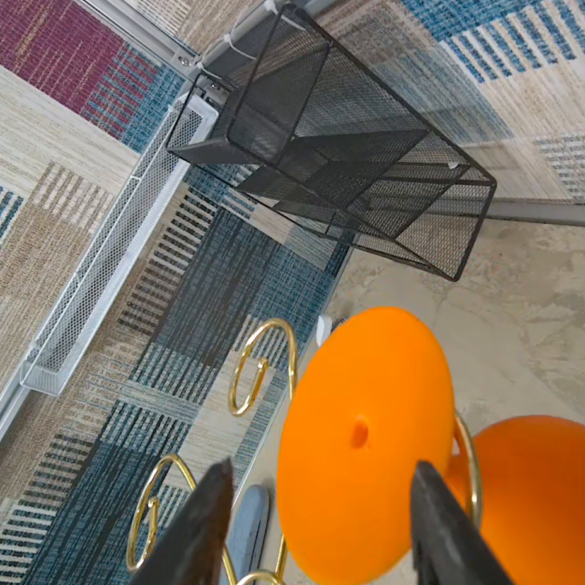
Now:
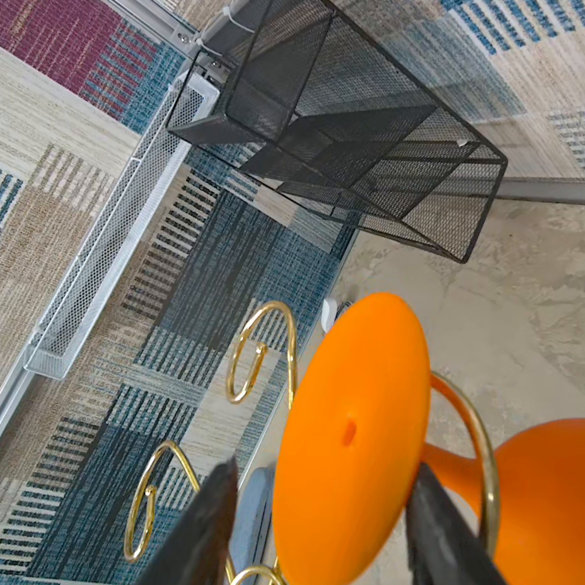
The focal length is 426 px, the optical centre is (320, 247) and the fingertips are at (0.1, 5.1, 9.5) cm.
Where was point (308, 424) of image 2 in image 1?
[315, 427]
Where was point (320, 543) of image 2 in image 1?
[325, 541]
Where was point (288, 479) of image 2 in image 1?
[293, 481]
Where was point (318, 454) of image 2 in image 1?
[327, 455]
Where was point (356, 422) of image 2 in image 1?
[367, 424]
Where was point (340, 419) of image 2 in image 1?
[350, 422]
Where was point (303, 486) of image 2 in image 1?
[308, 491]
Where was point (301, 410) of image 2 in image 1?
[306, 414]
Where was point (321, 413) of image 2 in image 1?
[328, 416]
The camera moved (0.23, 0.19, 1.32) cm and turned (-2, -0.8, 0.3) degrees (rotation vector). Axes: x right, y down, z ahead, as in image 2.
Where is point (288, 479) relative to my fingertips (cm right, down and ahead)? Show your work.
In image 1: (293, 481)
Lens distortion: small, but non-square pixels can throw off triangulation
Depth by eye ≈ 13.4 cm
Right of the camera ≈ -1.0 cm
Down from the camera ≈ 6.8 cm
From the fingertips = (right, down, depth) - fingertips = (-1.0, 6.8, 13.4) - (0.1, 5.1, 9.5) = (-1.1, 1.7, 3.9) cm
Between the fingers? no
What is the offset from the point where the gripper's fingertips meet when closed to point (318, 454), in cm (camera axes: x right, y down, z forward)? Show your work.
In image 1: (327, 455)
Lens distortion: small, but non-square pixels can throw off triangulation
Depth by eye ≈ 12.4 cm
Right of the camera ≈ 0.0 cm
Down from the camera ≈ 5.6 cm
From the fingertips = (right, down, depth) - fingertips = (0.0, 5.6, 12.4) - (0.1, 5.1, 9.5) = (-0.1, 0.5, 2.9) cm
Between the fingers? no
